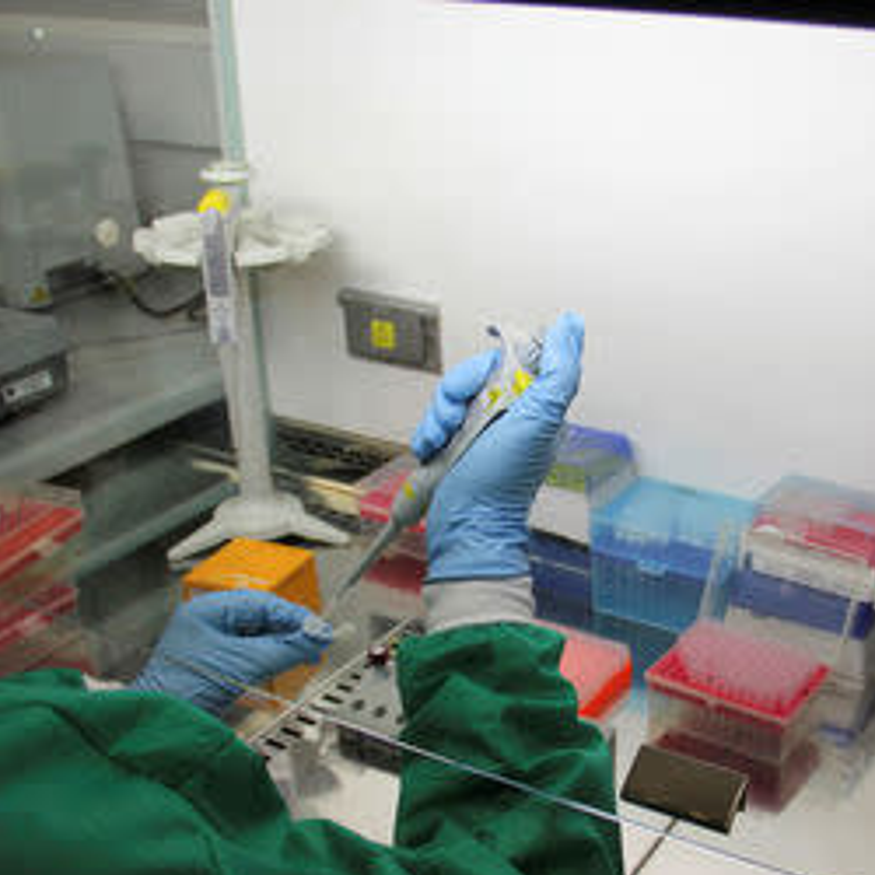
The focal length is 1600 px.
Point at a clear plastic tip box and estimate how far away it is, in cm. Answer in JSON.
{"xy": [736, 694], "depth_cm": 111.5}
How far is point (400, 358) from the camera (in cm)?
142.6
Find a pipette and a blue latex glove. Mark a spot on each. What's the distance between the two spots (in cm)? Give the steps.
Pipette: pixel (456, 446), depth ≈ 118.1 cm
Blue latex glove: pixel (495, 460), depth ≈ 112.0 cm
Difference in the image plane ≈ 3.7 cm
Depth difference = 118.1 − 112.0 = 6.1 cm
Straight-line distance = √(difference in the image plane² + depth difference²) = √(3.7² + 6.1²) = 7.1 cm
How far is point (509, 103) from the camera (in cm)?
133.8
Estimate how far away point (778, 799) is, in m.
1.06
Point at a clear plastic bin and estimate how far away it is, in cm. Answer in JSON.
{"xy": [831, 537], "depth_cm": 123.0}
